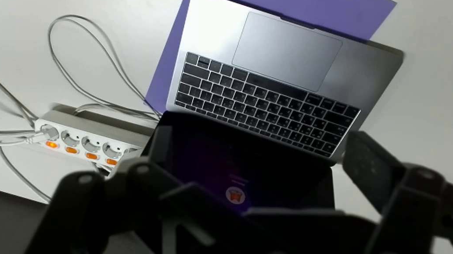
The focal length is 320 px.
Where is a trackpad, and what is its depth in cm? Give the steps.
Location: (283, 51)
Endpoints: (241, 36), (330, 66)
Apparent span = √((330 - 241)² + (66 - 36)²) = 94 px
Actual span ≈ 13.6 cm
Depth = focal length × actual span / apparent span = 320 × 13.6 / 94 = 46.3 cm
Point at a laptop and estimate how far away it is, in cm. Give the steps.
Location: (285, 80)
Endpoints: (179, 49), (372, 108)
Apparent span = √((372 - 179)² + (108 - 49)²) = 202 px
Actual span ≈ 30.4 cm
Depth = focal length × actual span / apparent span = 320 × 30.4 / 202 = 48.2 cm
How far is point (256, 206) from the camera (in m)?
0.46
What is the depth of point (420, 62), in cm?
44.6
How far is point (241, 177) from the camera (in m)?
0.49
